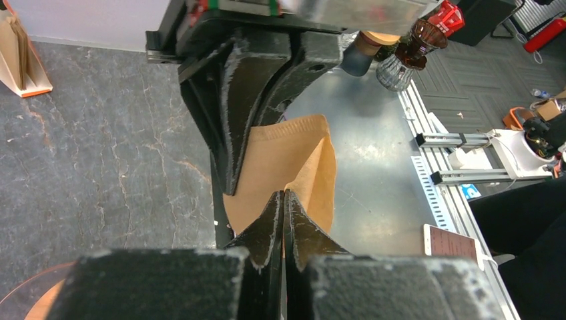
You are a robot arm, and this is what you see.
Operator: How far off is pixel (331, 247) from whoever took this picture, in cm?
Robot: Estimated at 7.8 cm.
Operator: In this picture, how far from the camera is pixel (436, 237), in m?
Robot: 0.642 m, roughly.
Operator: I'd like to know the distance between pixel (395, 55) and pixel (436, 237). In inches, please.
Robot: Straight line: 18.8 in.
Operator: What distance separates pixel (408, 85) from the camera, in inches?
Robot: 32.8 in, roughly.
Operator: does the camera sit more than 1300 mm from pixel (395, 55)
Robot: nope
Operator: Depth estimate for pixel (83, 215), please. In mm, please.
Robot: 460 mm, roughly.
